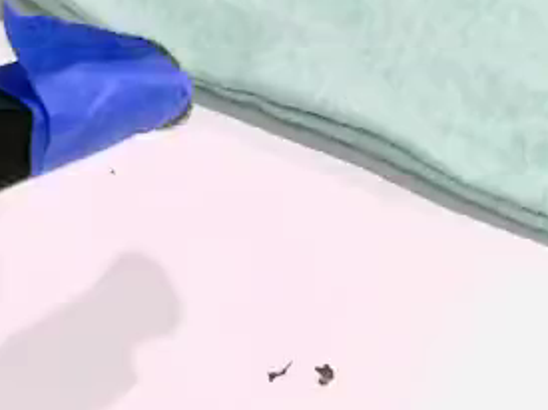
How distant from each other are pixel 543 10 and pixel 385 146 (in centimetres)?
7.3

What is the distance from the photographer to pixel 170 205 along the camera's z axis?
0.787 ft

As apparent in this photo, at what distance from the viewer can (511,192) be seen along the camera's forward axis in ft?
0.755

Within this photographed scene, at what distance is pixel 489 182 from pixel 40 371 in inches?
5.37

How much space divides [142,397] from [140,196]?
0.064 metres

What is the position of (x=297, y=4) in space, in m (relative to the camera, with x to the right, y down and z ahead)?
(0.008, -0.069, 0.267)

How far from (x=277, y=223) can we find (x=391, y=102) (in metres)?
0.053

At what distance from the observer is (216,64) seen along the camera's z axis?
258mm

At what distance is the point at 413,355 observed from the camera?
0.210 metres

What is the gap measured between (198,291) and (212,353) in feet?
0.062

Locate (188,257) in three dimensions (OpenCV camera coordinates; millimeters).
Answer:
(-25, 15, 230)

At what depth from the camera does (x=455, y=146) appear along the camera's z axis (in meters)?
0.238

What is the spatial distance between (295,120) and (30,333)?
102mm

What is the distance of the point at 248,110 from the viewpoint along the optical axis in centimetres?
25.8

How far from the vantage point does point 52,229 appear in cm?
23.7

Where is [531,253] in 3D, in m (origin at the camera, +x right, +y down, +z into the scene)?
(0.071, 0.013, 0.225)

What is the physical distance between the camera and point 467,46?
0.834 ft

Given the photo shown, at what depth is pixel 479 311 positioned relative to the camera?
0.217m
